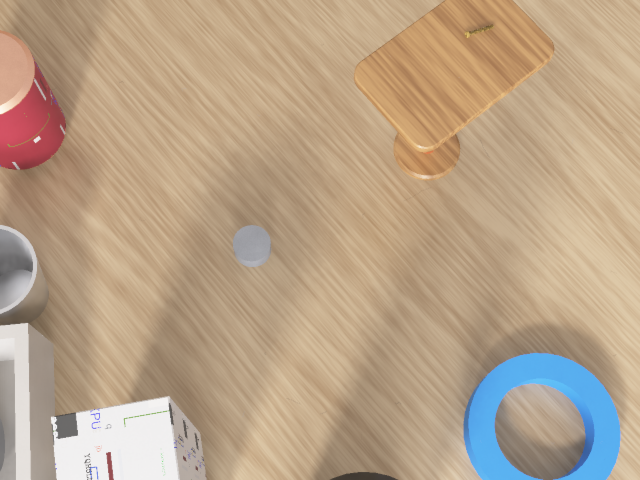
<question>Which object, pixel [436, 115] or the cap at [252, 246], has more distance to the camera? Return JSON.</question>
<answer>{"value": "cap at [252, 246]"}</answer>
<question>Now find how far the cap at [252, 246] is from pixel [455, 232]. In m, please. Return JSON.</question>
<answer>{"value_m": 0.170}</answer>
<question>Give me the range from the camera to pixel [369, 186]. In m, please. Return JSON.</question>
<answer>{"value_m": 0.807}</answer>
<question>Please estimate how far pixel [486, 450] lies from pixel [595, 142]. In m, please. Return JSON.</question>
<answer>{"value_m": 0.287}</answer>
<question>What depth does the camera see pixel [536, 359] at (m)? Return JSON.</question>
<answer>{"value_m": 0.740}</answer>
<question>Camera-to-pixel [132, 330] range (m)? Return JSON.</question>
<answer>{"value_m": 0.765}</answer>
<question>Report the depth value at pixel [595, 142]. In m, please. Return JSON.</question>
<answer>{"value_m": 0.824}</answer>
